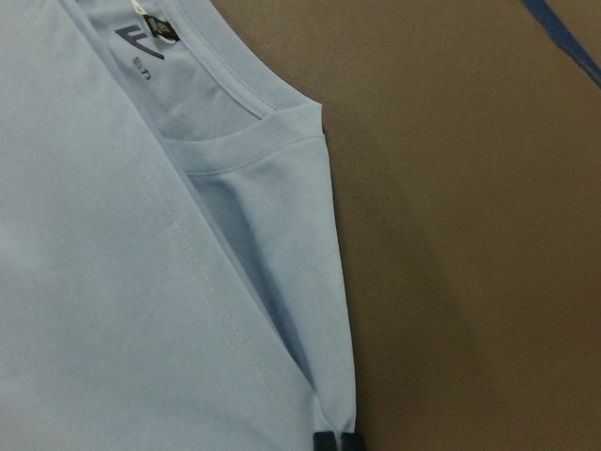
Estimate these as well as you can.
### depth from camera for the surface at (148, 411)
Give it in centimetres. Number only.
18.9

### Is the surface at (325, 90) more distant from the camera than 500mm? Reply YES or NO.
NO

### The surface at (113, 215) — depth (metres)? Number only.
0.211

